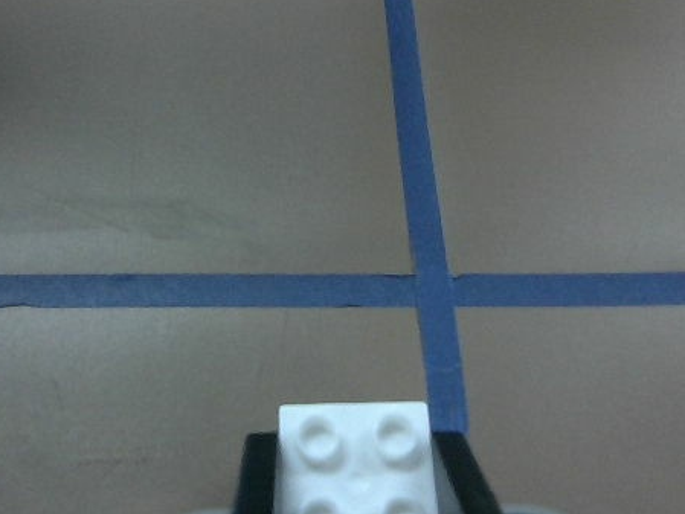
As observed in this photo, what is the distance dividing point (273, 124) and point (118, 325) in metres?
0.080

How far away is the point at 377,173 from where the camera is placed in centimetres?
21.8

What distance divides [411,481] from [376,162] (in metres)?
0.105

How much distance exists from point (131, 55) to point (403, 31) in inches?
3.70

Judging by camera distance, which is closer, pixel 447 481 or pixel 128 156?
pixel 447 481

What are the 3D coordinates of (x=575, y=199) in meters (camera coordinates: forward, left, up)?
(0.218, -0.070, 0.018)

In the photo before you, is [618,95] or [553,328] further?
[618,95]

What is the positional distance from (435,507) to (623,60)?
0.569 ft

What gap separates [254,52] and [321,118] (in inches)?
1.41

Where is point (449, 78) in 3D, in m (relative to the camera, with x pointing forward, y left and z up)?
(0.238, -0.036, 0.060)

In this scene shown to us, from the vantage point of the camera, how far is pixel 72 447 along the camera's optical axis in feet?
0.574

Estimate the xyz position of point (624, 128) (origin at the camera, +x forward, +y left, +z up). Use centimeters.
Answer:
(23.2, -9.1, 4.1)

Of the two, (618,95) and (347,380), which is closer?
(347,380)

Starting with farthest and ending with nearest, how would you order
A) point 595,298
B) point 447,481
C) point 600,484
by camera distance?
point 595,298 → point 600,484 → point 447,481

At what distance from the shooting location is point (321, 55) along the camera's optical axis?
239 millimetres

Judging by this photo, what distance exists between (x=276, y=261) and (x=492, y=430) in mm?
73

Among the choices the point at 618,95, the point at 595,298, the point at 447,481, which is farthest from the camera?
the point at 618,95

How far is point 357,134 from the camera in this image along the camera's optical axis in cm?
22.4

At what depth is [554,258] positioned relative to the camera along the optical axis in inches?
8.21

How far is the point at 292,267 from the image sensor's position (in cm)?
20.2

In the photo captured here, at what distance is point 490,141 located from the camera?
0.227 metres

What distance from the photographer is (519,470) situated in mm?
180

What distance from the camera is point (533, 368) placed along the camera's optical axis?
0.632 feet
